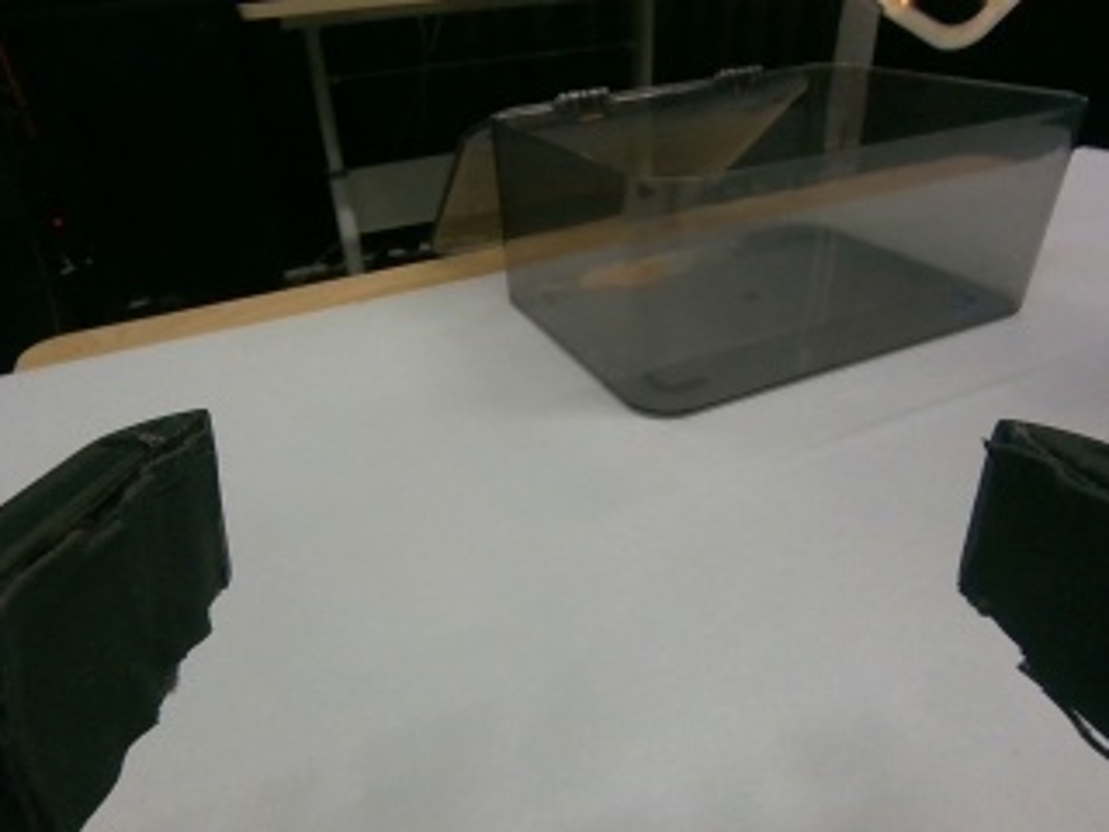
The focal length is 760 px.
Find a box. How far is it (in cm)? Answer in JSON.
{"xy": [795, 261], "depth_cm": 29.6}
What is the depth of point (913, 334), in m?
0.346
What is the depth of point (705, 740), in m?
0.189
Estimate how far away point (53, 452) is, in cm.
32.5
